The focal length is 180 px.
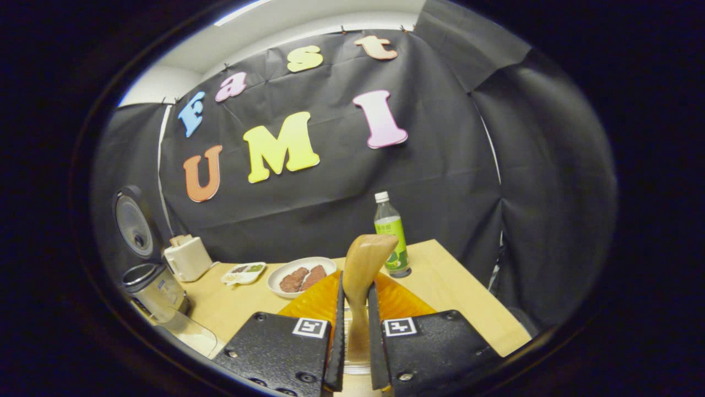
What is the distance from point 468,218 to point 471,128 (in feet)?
1.393

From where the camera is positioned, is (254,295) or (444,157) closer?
(254,295)

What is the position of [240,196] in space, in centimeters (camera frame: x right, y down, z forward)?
(-51.8, -3.2, 69.2)

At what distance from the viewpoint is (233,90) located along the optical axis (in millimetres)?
613

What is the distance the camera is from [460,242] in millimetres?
615

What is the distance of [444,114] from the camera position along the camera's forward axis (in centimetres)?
57.6

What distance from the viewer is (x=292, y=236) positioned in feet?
2.315

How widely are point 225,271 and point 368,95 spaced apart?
102.2cm

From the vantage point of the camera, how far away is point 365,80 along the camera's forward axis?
62.0 centimetres

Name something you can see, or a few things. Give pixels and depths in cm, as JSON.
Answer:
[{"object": "pale wooden spoon", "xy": [364, 264], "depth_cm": 9.7}]

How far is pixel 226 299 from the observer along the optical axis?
0.318 metres

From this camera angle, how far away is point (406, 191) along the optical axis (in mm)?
651

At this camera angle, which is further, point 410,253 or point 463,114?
point 463,114

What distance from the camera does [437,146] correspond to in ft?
1.986

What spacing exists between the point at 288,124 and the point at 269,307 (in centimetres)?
76.6

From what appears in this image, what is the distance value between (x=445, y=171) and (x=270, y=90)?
0.922 meters

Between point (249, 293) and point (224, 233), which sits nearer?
point (249, 293)

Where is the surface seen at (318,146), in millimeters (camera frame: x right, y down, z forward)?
(-142, -257, 679)
